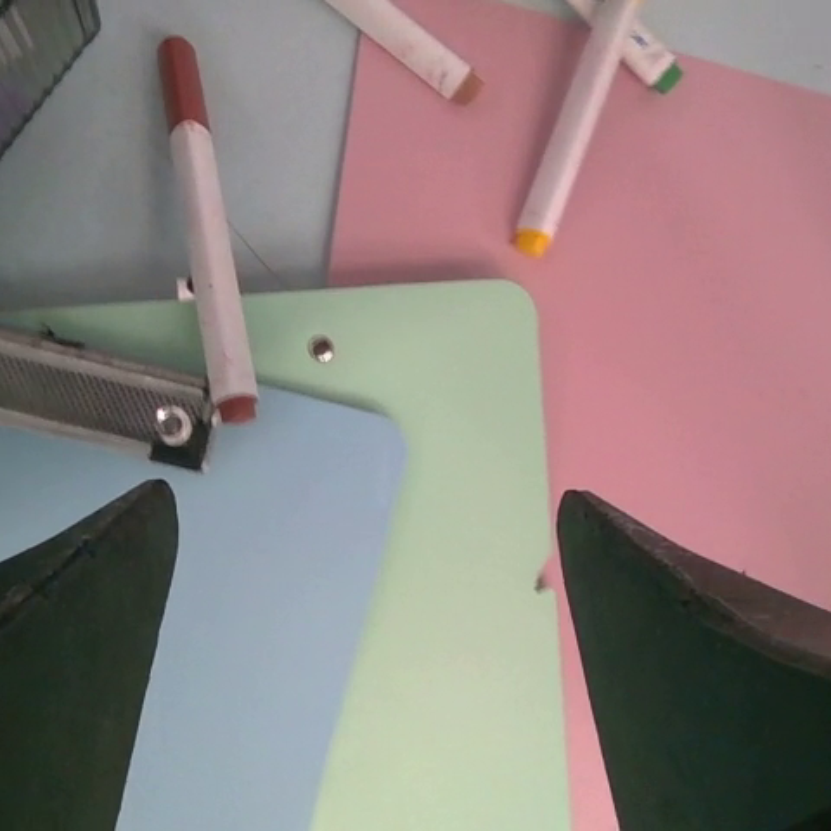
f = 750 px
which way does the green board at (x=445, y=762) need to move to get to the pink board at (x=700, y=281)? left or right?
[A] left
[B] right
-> B
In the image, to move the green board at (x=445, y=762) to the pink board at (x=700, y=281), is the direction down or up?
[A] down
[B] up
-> B
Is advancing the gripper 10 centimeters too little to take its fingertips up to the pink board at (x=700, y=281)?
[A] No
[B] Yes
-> B
